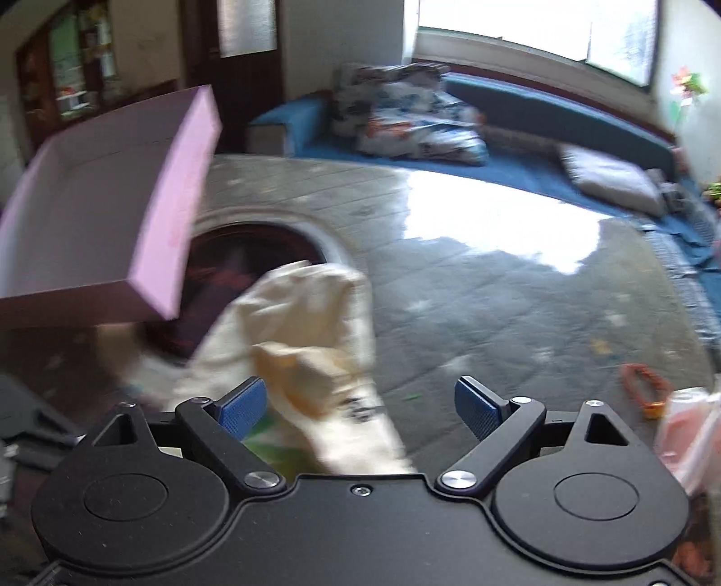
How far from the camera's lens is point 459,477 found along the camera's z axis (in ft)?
0.182

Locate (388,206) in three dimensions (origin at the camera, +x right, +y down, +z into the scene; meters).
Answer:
(0.031, -0.102, 0.363)

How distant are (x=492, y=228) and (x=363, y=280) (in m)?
0.151

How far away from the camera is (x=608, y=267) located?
0.929 ft

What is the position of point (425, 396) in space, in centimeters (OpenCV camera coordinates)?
(4.3, 6.4, 21.4)

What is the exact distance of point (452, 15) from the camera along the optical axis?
1315 millimetres

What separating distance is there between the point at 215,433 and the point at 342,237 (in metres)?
0.276

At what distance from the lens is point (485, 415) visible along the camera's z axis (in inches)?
3.82

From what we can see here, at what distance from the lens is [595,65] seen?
1.232 meters

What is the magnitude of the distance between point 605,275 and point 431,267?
18.7 cm

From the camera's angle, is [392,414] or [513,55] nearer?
[392,414]

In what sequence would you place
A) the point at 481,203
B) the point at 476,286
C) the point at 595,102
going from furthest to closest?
1. the point at 595,102
2. the point at 481,203
3. the point at 476,286

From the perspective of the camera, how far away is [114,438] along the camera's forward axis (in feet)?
0.208

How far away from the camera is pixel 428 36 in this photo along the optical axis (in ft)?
4.478

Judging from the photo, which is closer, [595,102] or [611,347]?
[611,347]

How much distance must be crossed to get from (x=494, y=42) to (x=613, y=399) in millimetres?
1885

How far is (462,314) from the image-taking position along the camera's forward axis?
0.841 ft

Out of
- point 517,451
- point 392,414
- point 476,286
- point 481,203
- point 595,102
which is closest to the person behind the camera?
point 517,451

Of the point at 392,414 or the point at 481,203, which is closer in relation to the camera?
the point at 392,414

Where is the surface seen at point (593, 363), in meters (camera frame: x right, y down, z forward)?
(0.183, 0.051, 0.216)

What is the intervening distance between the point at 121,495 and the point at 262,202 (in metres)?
0.381

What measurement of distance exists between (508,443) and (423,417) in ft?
0.476

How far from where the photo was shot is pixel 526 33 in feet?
4.128
